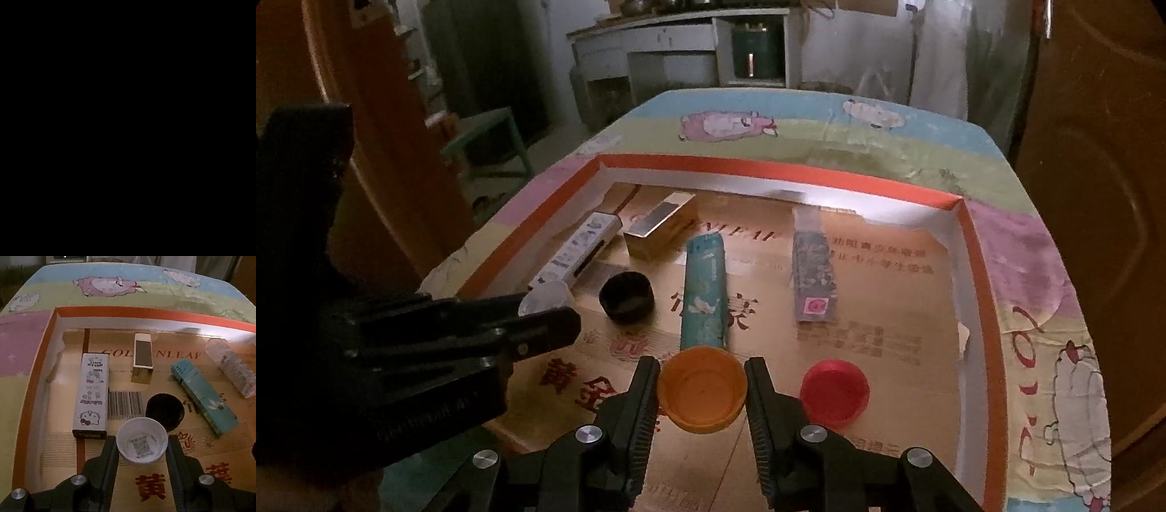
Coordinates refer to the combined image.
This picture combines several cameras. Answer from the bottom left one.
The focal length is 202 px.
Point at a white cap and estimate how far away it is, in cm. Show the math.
Pixel: (141, 446)
Opposite edges: (116, 440), (168, 440)
Apparent size = 168 − 116 = 52 px
True size ≈ 3.0 cm
Distance = focal length × true size ÷ apparent size = 202 × 3.0 ÷ 52 = 11.7 cm
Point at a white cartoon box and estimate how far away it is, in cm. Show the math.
Pixel: (92, 396)
Opposite edges: (77, 393), (107, 395)
Apparent size = √((107 − 77)² + (395 − 393)²) = 30 px
True size ≈ 2.4 cm
Distance = focal length × true size ÷ apparent size = 202 × 2.4 ÷ 30 = 16.2 cm
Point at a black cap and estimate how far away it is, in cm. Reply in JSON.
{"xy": [166, 410], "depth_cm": 15.6}
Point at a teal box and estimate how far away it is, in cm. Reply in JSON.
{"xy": [203, 401], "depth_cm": 16.9}
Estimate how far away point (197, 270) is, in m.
1.38
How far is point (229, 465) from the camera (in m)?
0.15
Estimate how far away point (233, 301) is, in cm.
40.2
